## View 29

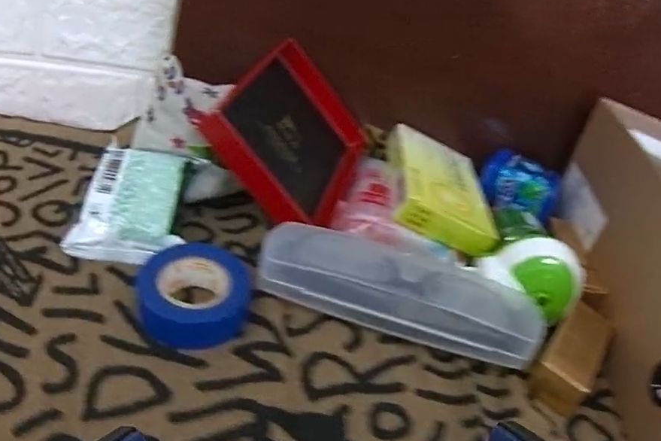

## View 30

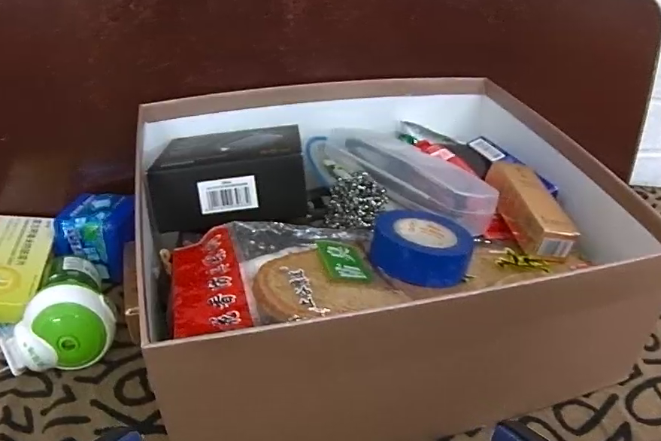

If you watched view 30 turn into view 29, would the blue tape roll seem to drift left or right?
Left.

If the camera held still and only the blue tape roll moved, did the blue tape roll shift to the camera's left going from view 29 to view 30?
No.

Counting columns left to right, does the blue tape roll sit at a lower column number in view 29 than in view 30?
Yes.

